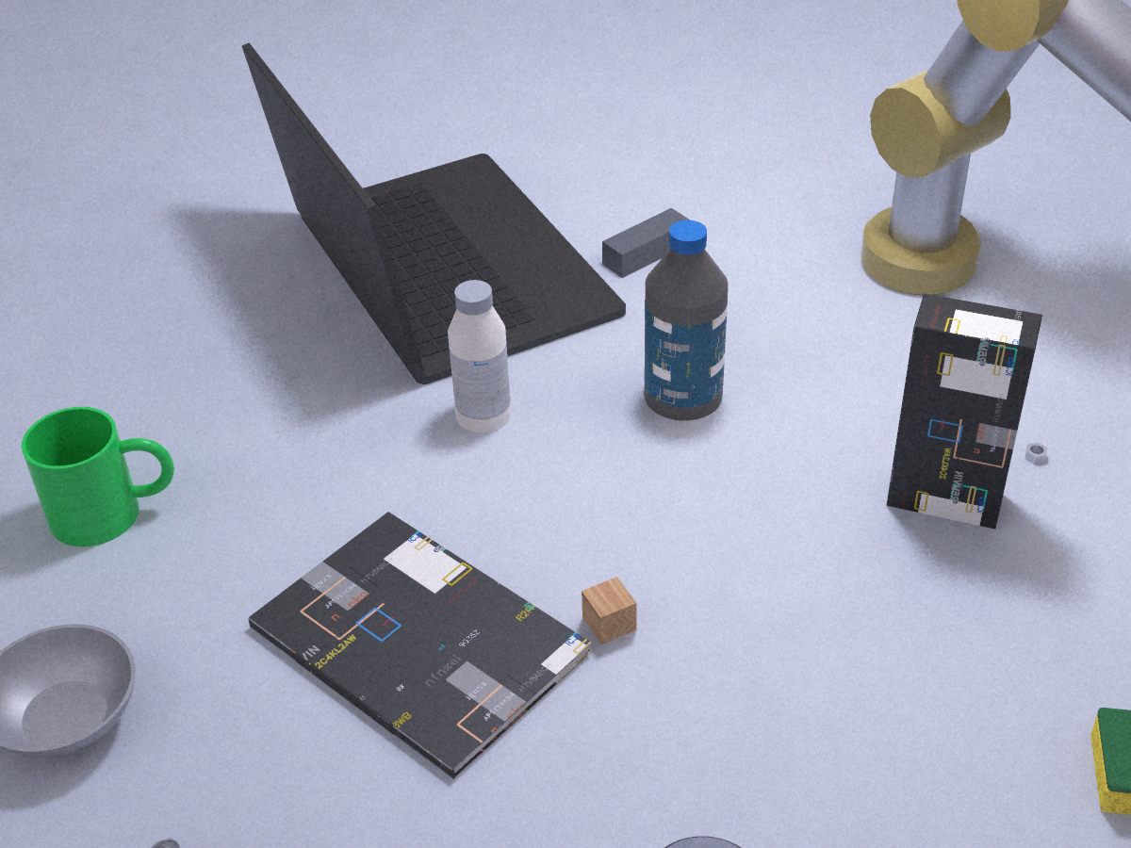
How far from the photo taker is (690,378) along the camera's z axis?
4.234 ft

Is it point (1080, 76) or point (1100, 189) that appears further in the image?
point (1100, 189)

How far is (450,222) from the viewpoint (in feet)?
5.03

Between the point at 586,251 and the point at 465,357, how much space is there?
0.959ft

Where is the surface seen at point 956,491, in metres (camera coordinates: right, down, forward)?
(0.304, 0.052, 1.203)

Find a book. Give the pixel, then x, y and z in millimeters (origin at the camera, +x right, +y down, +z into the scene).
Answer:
[420,642], at (-106, 160, 1131)

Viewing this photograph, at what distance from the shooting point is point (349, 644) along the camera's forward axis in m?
1.13

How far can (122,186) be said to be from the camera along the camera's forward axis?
1.63m

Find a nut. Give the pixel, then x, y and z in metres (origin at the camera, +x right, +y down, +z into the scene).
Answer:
[1034, 450], at (0.388, 0.022, 1.278)

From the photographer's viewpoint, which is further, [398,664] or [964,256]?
[964,256]

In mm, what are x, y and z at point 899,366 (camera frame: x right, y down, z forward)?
(296, -51, 1368)

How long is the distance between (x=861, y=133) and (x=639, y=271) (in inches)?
13.67

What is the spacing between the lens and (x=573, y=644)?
1126mm

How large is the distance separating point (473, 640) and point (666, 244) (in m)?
0.52

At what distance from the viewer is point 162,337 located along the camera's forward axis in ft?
4.69

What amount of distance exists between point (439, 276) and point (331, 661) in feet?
1.54

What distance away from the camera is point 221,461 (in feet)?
4.27

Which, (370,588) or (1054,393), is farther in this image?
(1054,393)

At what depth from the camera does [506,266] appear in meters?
1.48
